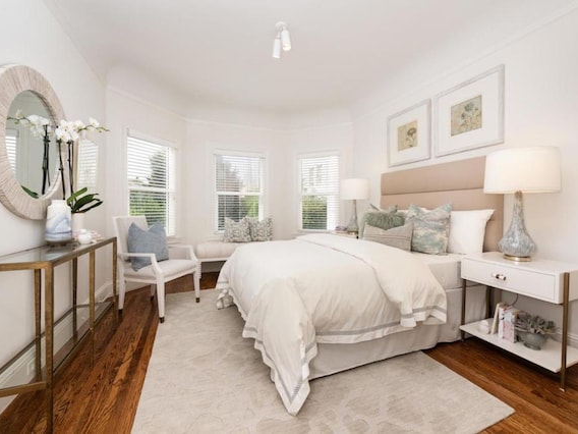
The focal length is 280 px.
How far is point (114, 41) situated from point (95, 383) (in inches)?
121

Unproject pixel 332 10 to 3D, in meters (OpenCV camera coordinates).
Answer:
(0.38, -1.81, 2.42)

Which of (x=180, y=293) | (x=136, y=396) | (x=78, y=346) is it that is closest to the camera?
(x=136, y=396)

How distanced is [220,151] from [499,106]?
3.85 meters

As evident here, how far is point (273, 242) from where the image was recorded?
2806 millimetres

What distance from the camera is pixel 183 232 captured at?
176 inches

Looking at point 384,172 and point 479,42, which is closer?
point 479,42

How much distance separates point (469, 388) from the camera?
1.64 metres

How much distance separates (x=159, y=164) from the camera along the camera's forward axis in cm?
404

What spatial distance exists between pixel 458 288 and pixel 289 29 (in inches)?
111

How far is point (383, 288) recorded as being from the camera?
1.79 m

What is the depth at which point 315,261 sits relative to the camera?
1.91m

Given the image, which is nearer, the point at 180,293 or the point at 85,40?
the point at 85,40

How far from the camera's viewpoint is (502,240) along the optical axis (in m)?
2.04

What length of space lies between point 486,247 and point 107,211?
4.07 metres

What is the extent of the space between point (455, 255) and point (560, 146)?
112 centimetres

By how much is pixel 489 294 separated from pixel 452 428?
1.47 metres

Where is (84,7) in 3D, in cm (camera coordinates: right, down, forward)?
(-170, -174, 231)

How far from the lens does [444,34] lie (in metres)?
2.68

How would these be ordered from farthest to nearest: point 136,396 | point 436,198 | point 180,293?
1. point 180,293
2. point 436,198
3. point 136,396

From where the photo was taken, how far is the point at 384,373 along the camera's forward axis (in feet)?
5.94

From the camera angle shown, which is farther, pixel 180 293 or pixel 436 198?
pixel 180 293

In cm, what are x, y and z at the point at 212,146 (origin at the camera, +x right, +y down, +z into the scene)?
(-131, -120, 469)
